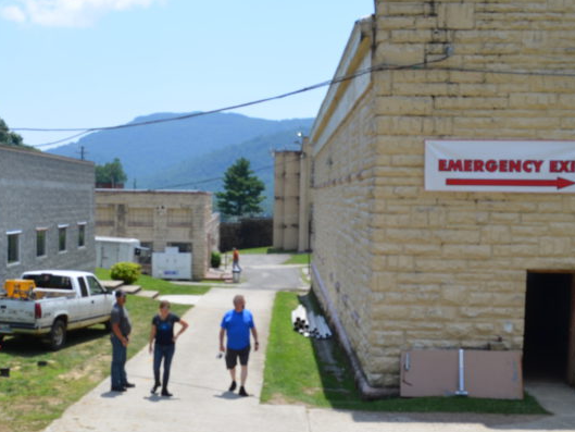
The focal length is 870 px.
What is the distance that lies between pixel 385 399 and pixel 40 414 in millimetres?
5784

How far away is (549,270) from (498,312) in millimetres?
1145

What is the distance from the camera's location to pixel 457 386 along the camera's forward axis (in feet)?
48.4

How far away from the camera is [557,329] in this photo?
64.3 ft

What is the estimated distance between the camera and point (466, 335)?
1504 cm

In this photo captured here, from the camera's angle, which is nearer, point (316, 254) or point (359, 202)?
point (359, 202)

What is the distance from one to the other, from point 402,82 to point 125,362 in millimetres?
7368

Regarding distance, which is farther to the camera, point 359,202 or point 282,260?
point 282,260

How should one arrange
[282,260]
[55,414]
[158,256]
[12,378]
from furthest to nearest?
[282,260] > [158,256] > [12,378] > [55,414]

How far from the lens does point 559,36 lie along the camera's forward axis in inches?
596

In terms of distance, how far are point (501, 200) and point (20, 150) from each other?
14311mm

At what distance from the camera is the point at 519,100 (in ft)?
49.5

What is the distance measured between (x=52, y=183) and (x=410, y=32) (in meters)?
16.0

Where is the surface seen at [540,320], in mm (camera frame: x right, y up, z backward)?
(5602, -2335, -19681)

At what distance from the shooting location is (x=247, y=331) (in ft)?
49.6

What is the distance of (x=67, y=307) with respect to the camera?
1962 cm

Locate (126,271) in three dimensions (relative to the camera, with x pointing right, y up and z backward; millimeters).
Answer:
(-6400, -2201, -34045)

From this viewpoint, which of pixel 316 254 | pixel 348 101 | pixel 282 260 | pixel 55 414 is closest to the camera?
pixel 55 414

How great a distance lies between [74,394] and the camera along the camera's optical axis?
14652mm

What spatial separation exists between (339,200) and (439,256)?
813 centimetres

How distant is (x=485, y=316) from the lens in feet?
49.4

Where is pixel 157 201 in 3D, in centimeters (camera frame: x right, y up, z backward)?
(-768, 83, -5071)

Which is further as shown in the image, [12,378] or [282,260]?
[282,260]
